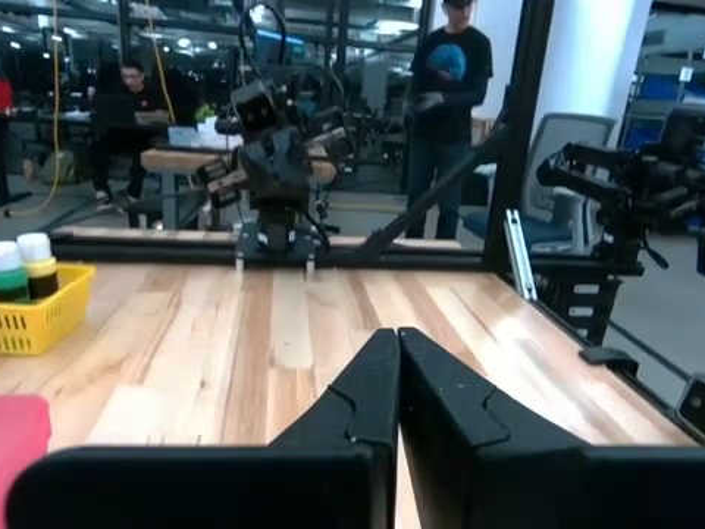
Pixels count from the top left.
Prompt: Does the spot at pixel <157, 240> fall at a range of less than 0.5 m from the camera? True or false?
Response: False

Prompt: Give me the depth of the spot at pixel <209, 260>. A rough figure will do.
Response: Looking through the camera, the spot at pixel <209, 260> is about 73 cm away.

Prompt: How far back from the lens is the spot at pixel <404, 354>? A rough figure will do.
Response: From the viewpoint of this photo, the spot at pixel <404, 354> is 9 cm away.

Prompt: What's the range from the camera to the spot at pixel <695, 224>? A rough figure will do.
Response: Looking through the camera, the spot at pixel <695, 224> is about 67 cm away.

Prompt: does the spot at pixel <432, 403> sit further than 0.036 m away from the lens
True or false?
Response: True

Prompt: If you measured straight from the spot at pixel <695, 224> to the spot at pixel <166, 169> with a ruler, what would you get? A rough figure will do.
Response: The spot at pixel <695, 224> and the spot at pixel <166, 169> sit about 180 cm from each other.

